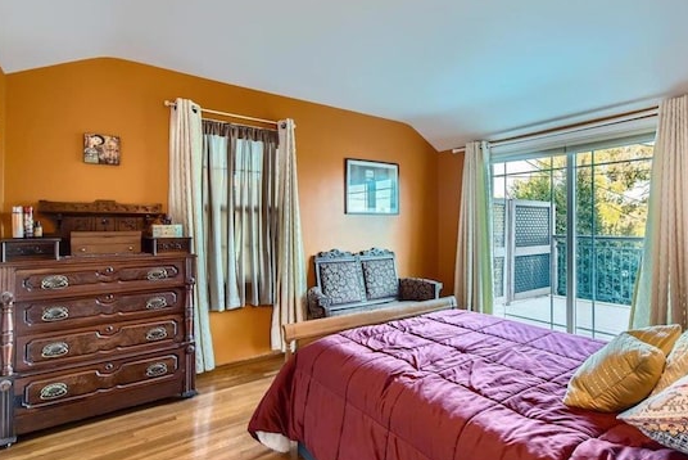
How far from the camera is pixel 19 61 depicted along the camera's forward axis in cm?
269

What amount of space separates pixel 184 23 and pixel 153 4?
0.85 ft

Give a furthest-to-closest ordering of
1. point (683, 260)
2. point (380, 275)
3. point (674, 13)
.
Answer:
point (380, 275) → point (683, 260) → point (674, 13)

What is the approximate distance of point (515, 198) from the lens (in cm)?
437

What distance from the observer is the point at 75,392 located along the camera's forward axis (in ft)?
8.57

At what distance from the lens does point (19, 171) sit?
2.85 metres

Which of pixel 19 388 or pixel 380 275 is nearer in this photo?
pixel 19 388

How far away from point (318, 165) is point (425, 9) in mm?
2099

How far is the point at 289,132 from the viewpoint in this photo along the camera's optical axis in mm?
3833

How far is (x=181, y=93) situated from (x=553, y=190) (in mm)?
3777

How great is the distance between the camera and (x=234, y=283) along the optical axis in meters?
3.66

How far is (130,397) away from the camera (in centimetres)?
279

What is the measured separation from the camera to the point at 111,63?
3151mm

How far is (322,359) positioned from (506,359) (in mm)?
909

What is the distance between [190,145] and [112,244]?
1022 mm

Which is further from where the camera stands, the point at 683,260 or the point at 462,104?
the point at 462,104

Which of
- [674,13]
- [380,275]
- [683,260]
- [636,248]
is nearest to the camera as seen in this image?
[674,13]

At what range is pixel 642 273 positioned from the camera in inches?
123

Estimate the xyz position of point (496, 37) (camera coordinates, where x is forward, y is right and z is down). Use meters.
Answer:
(2.63, 1.07, -1.35)

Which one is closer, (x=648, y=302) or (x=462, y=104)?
(x=648, y=302)

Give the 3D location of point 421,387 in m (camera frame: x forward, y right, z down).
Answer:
(1.55, 0.31, 0.62)

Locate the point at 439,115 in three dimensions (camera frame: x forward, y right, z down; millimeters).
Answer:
(4374, 1105, -1322)

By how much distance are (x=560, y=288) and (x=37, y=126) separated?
4.80 m
